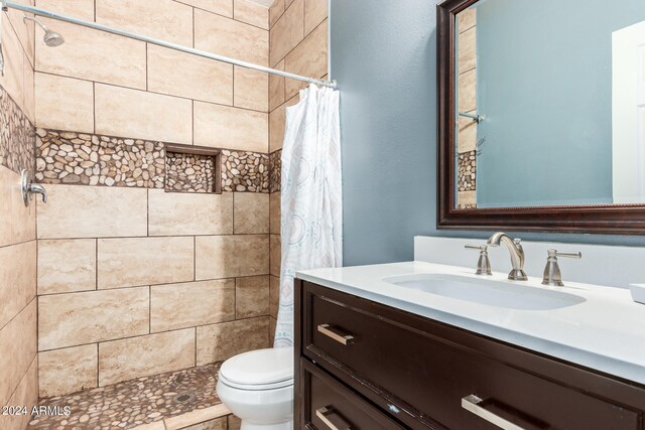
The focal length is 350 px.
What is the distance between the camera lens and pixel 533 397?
0.54m

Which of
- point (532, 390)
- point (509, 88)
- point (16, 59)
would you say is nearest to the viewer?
point (532, 390)

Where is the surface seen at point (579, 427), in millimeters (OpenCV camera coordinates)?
(359, 296, 488)

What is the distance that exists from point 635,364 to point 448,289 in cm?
71

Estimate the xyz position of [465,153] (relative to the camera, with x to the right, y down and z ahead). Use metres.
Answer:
(0.52, -0.23, 1.29)

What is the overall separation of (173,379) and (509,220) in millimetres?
2217

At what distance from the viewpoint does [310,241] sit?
1.82 meters

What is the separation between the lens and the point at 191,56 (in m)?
2.48

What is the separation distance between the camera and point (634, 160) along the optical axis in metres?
0.89

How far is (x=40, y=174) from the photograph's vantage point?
80.0 inches

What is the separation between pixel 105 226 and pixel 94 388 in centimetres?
100

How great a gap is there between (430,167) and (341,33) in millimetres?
1039

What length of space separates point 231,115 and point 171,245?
1044mm

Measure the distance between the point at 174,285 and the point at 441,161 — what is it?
1.95 metres

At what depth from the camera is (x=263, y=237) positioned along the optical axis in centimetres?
276

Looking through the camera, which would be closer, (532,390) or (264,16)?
(532,390)

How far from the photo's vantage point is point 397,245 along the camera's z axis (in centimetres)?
157

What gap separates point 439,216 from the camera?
4.44ft

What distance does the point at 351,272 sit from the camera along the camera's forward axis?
1165 millimetres

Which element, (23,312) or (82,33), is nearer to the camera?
(23,312)

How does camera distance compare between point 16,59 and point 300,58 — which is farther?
point 300,58

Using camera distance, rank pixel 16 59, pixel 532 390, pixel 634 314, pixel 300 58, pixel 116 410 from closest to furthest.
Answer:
1. pixel 532 390
2. pixel 634 314
3. pixel 16 59
4. pixel 116 410
5. pixel 300 58

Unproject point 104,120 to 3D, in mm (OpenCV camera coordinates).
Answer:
(-1378, -598, 2209)
